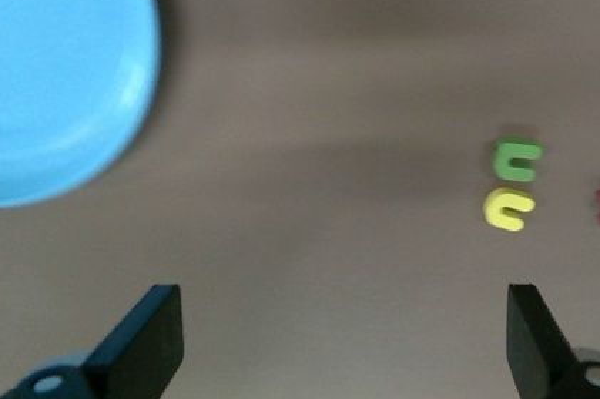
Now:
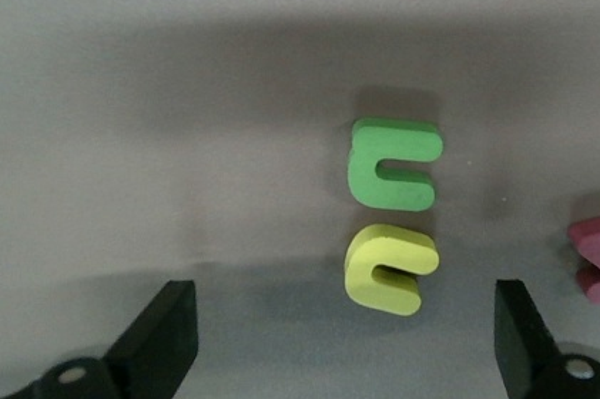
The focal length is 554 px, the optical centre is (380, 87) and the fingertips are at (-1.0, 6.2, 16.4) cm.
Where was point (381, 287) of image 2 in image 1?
[503, 217]
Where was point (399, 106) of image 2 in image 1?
[520, 132]
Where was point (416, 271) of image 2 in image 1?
[522, 210]
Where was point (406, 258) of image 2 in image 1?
[518, 204]
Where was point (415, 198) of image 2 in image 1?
[525, 175]
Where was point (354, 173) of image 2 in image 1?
[498, 163]
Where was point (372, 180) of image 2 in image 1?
[506, 167]
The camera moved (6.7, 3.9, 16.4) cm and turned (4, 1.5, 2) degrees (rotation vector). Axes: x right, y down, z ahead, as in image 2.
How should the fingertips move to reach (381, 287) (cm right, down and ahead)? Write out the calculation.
Match in image 1: (503, 217)
Lens distortion: small
With the camera's turn undone = (503, 217) rotated by (-4, -1.5, -2) degrees = (495, 253)
Disparity in x = 495 − 381 = 114 px
Pixels from centre = 495 − 380 = 115 px
Depth = (focal length × move right − pixels from centre × move ahead) ÷ disparity = (554 × 6.7 − 115 × 16.4) ÷ 114 = (3711.8 − 1886) ÷ 114 = 1825.8 ÷ 114 = 16.0 cm
Right of the camera = (x − centre x) × depth ÷ focal length = (381 − 380) × 16.0 ÷ 554 = 0.0 cm
Down from the camera = (y − centre y) × depth ÷ focal length = (287 − 87) × 16.0 ÷ 554 = 5.8 cm
Offset = (right, down, depth) − fingertips = (0.0, 5.8, 16.0) − (-1.0, 6.2, 16.4) = (1.0, -0.4, -0.4) cm
Would closing now pinch that exact spot? yes
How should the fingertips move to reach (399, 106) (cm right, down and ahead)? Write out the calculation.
Match in image 1: (520, 132)
Lens distortion: small
With the camera's turn undone = (520, 132) rotated by (-4, -1.5, -2) degrees = (508, 166)
Disparity in x = 508 − 399 = 109 px
Pixels from centre = 508 − 380 = 128 px
Depth = (focal length × move right − pixels from centre × move ahead) ÷ disparity = (554 × 6.7 − 128 × 16.4) ÷ 109 = (3711.8 − 2099.2) ÷ 109 = 1612.6 ÷ 109 = 14.8 cm
Right of the camera = (x − centre x) × depth ÷ focal length = (399 − 380) × 14.8 ÷ 554 = 0.5 cm
Down from the camera = (y − centre y) × depth ÷ focal length = (106 − 87) × 14.8 ÷ 554 = 0.5 cm
Offset = (right, down, depth) − fingertips = (0.5, 0.5, 14.8) − (-1.0, 6.2, 16.4) = (1.5, -5.7, -1.6) cm
Would closing now pinch that exact spot? no
